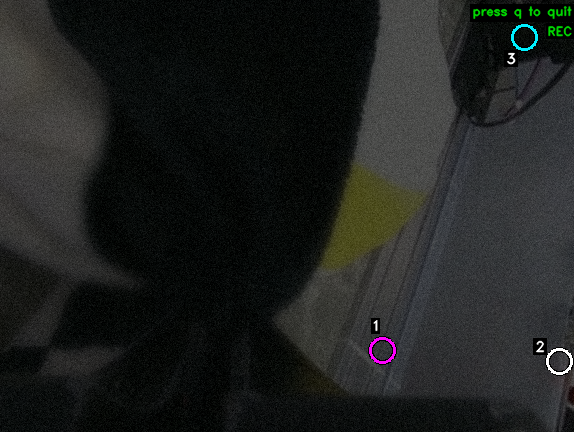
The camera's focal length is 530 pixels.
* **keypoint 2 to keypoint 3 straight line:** 50.5 cm
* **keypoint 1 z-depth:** 46.2 cm
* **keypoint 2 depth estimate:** 82.5 cm
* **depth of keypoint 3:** 57.9 cm
